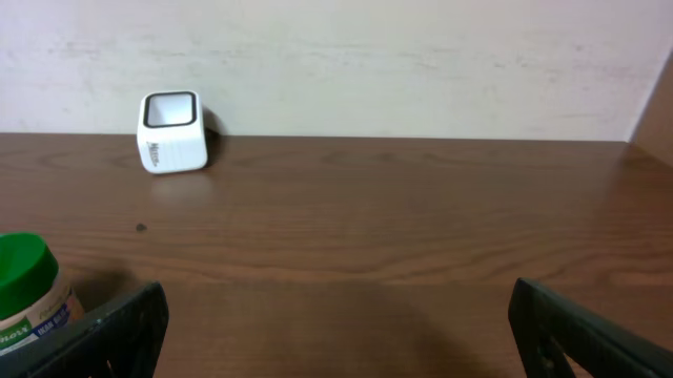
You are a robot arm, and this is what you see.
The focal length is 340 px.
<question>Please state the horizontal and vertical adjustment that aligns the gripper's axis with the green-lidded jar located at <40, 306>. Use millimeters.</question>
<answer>183 left; 83 down</answer>
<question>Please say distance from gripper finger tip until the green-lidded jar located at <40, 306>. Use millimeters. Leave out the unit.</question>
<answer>219</answer>
